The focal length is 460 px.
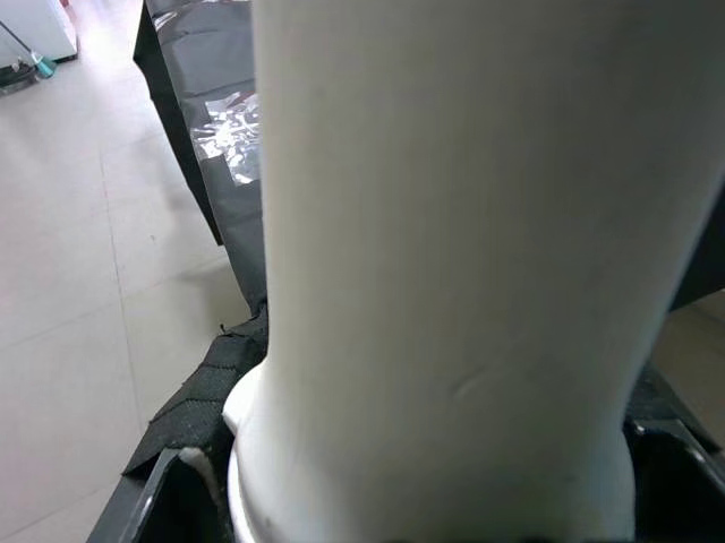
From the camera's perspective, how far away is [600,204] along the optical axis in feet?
0.161

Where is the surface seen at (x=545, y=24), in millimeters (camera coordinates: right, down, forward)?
(17, -24, 45)

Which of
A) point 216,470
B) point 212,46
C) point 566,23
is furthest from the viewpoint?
point 212,46

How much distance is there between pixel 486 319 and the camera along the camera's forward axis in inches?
2.18

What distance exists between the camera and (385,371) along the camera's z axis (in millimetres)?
59

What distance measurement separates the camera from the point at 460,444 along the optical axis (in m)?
0.060

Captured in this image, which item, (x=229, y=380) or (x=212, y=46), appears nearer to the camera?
(x=229, y=380)

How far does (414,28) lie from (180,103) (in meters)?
0.352

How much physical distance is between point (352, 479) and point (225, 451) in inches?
0.74

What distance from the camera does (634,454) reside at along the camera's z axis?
6.8 cm

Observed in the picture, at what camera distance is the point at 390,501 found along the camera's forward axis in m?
0.063

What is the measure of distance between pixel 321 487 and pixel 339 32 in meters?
0.058

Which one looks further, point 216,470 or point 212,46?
point 212,46

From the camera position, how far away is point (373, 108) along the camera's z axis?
0.161 feet

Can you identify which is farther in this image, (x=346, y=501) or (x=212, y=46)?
(x=212, y=46)

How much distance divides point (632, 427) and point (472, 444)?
1.05 inches

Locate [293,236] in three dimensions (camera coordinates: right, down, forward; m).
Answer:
(-0.010, -0.005, 0.060)

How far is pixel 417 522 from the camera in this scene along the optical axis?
6.3 centimetres

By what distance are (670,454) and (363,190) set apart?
2.23 inches

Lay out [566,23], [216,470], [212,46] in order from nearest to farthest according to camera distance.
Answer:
[566,23] → [216,470] → [212,46]

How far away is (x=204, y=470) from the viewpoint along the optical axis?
0.064 meters

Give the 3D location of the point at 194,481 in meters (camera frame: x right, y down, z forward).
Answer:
(-0.024, 0.029, 0.064)
